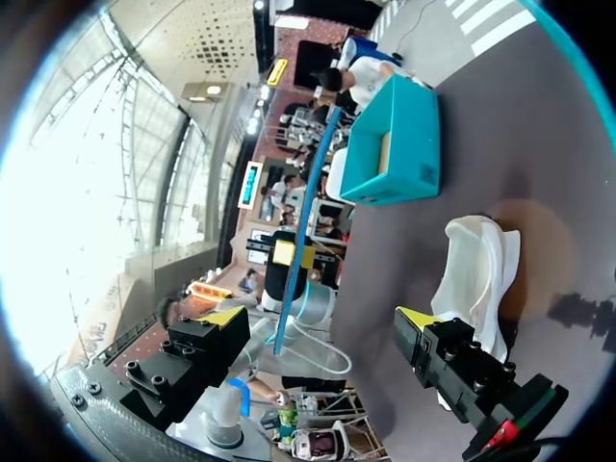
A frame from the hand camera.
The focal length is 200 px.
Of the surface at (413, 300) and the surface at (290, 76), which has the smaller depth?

surface at (413, 300)

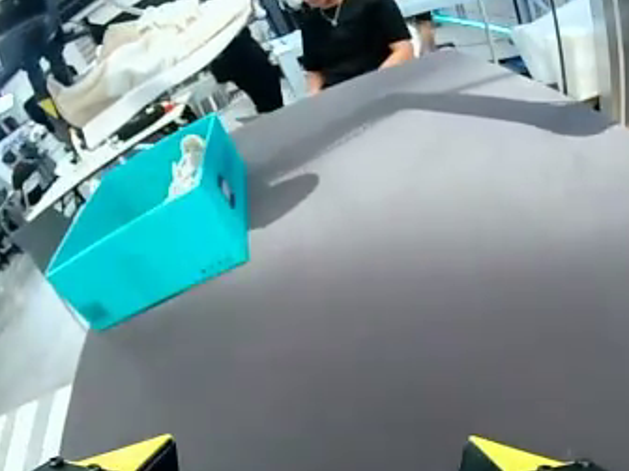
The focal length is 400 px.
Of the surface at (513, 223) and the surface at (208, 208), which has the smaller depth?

surface at (513, 223)

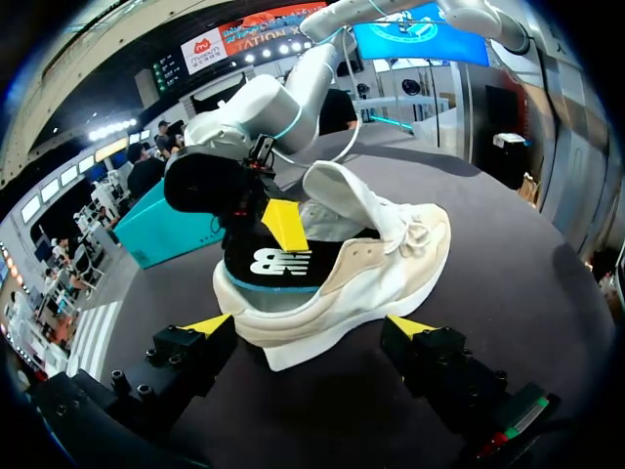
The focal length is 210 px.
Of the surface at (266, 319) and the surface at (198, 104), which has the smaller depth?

surface at (266, 319)

